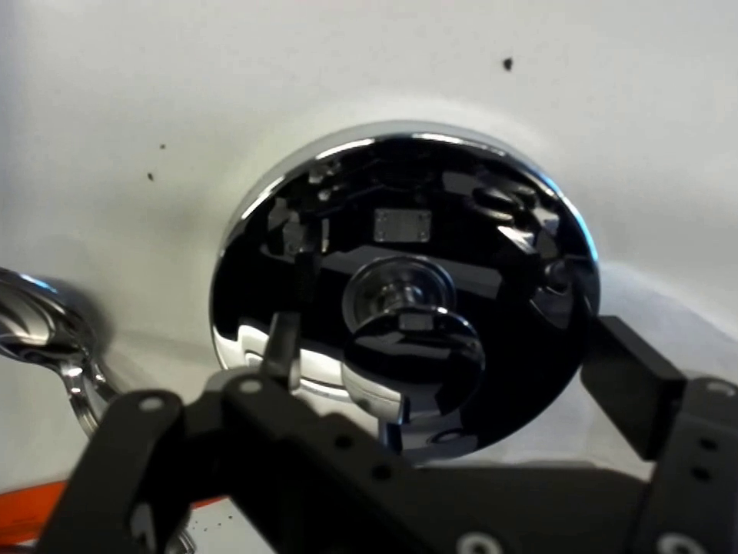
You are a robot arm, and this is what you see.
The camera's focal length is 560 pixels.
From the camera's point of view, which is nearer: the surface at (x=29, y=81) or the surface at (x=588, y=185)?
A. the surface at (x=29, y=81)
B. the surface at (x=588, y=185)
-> A.
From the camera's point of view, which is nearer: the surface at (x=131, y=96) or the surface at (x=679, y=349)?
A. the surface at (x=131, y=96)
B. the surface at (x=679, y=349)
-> A.
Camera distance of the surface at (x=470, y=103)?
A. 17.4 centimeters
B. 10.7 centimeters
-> A.
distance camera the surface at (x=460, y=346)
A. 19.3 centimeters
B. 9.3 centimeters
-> A.
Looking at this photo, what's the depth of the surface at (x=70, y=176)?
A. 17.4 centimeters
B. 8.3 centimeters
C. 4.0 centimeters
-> A.
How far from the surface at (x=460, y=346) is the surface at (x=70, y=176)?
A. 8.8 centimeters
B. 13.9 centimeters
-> B.
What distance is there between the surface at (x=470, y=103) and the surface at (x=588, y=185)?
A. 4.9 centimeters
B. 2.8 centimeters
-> A.
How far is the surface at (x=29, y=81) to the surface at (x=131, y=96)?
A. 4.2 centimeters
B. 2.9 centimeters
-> B.
